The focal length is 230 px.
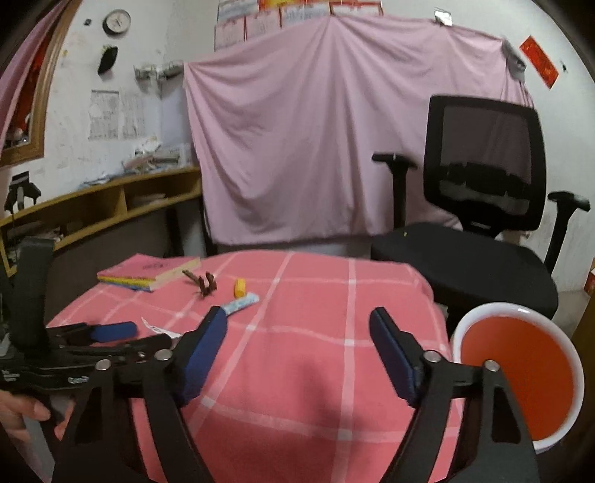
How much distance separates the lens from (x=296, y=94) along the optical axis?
89.7 centimetres

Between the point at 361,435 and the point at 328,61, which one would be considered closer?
the point at 361,435

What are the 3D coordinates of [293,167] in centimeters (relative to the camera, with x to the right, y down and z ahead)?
(-0.5, -37.7, 102.1)

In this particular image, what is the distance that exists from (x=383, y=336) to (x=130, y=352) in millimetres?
171

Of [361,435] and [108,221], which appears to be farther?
[108,221]

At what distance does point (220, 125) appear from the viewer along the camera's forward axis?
1014 millimetres

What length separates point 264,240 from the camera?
1.19 meters

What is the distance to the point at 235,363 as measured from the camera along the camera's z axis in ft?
0.62

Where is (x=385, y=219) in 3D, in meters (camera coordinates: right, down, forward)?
(0.402, -0.131, 0.963)

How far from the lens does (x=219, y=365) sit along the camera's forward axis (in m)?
0.18

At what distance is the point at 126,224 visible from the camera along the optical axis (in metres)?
0.70

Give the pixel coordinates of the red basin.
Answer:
(521, 372)

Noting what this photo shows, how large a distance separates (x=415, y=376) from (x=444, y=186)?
2.658ft

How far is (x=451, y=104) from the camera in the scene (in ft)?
1.83

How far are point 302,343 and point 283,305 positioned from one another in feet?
0.23

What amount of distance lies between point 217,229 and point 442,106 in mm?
1186

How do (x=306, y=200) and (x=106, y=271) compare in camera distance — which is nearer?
(x=106, y=271)

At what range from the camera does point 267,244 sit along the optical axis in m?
1.23
